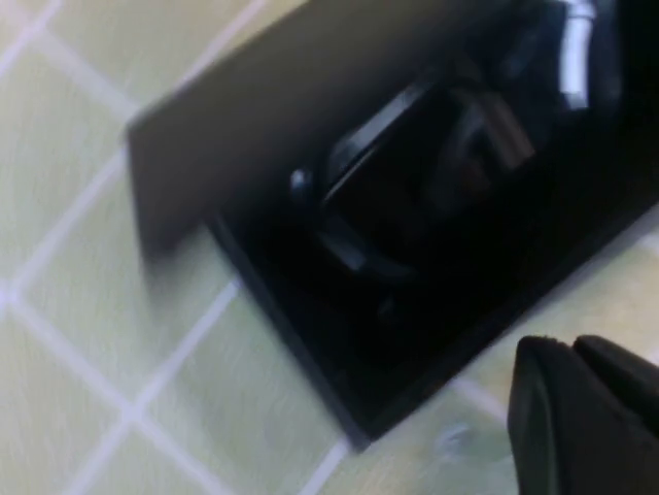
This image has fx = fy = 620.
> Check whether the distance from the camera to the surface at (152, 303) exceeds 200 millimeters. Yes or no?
No.
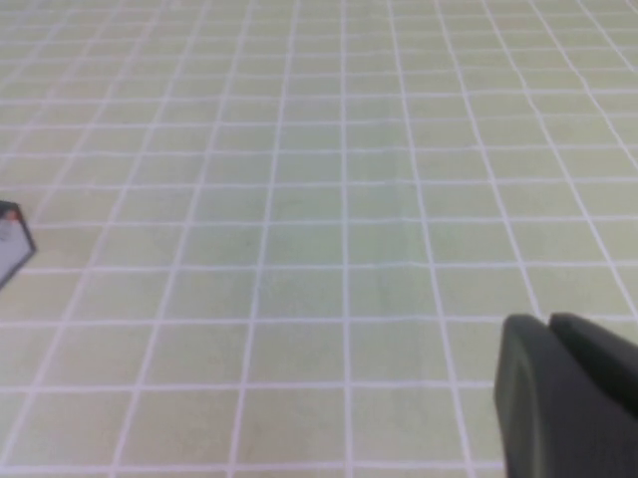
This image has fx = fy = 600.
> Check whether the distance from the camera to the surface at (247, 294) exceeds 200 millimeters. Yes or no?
Yes.
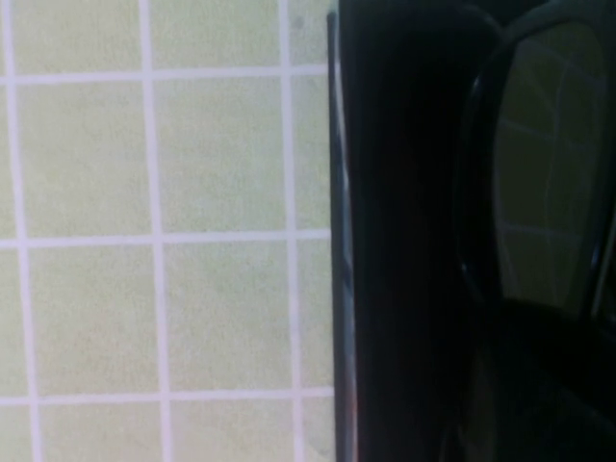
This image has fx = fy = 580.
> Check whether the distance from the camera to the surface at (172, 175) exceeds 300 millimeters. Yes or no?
No.
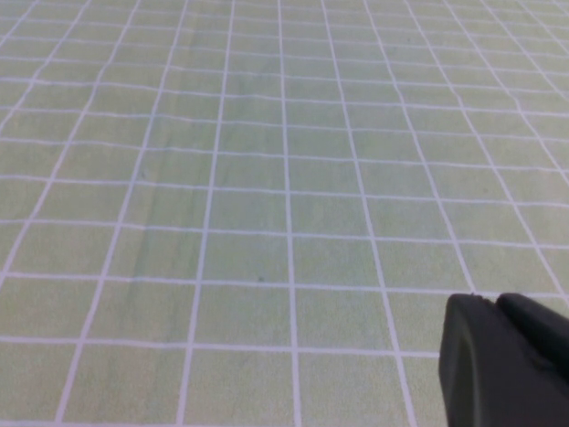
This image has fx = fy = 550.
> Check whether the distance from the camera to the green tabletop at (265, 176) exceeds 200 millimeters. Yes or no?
Yes.
